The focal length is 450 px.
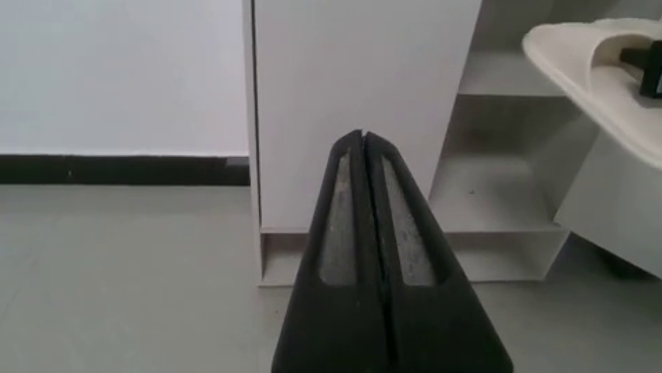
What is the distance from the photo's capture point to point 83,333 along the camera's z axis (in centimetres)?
70.6

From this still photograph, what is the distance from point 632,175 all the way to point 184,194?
77.0 centimetres

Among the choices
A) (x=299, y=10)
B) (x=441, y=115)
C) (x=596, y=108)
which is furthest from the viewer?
(x=441, y=115)

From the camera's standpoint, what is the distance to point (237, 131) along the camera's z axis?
880 mm

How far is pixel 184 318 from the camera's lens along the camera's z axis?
2.426 ft

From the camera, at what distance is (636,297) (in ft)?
2.804

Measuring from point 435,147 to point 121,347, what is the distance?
557mm

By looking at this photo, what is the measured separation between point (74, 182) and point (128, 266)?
25.0cm

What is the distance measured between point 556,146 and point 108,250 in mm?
804

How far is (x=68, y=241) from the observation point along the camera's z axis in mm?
819

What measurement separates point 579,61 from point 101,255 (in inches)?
30.98

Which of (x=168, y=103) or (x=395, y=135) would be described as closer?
(x=395, y=135)

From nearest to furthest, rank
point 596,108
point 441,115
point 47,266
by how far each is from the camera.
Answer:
point 596,108 → point 441,115 → point 47,266

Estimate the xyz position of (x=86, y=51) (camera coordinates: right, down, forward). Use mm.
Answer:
(-423, -232, 763)

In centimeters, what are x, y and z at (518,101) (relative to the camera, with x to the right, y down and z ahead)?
(36.5, -16.5, 87.6)

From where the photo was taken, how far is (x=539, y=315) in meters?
0.808

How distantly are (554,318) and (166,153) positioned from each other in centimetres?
79.0

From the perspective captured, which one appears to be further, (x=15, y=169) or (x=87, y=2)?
(x=15, y=169)

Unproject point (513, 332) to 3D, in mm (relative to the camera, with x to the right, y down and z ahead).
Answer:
(308, 246, 776)

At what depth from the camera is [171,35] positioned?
759 mm

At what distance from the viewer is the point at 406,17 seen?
498mm

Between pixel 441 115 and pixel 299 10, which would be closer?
pixel 299 10

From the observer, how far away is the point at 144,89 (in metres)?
0.815
